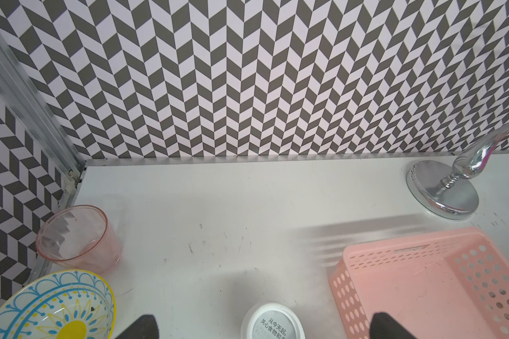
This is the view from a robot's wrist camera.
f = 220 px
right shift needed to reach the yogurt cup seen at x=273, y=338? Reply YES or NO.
YES
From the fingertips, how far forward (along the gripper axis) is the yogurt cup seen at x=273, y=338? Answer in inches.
3.4 in
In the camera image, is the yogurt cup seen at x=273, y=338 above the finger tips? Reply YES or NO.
NO
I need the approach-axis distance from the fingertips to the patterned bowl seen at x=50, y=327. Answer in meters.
0.107 m
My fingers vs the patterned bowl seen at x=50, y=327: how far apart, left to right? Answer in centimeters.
left by 24.0 cm
